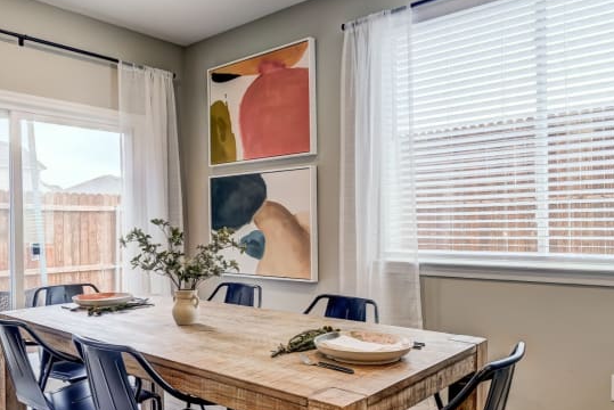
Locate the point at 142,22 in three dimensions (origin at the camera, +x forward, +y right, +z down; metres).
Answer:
(3.99, -1.23, -1.35)

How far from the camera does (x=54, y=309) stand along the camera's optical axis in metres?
2.52

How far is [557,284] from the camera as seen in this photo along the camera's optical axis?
2672 millimetres

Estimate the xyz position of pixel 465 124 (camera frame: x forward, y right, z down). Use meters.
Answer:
(3.03, 0.87, -0.43)

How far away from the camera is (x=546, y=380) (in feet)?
8.82

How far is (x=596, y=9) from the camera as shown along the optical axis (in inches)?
105

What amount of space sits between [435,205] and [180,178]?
2.20 meters

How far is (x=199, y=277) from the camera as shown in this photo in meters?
2.14

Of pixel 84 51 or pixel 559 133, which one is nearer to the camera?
pixel 559 133

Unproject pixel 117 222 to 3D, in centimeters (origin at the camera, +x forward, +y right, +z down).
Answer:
(397, -145, 14)

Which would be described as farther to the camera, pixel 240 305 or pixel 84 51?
pixel 84 51

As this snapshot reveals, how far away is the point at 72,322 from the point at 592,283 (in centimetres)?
238

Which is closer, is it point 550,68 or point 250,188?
point 550,68

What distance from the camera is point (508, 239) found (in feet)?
9.39

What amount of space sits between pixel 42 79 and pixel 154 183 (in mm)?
1053

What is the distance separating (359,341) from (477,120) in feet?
5.71

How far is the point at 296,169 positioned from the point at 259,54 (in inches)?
36.6

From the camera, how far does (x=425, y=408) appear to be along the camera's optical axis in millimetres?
3052

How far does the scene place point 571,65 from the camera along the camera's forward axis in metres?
2.72

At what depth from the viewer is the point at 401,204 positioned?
123 inches

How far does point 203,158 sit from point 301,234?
1.21 meters
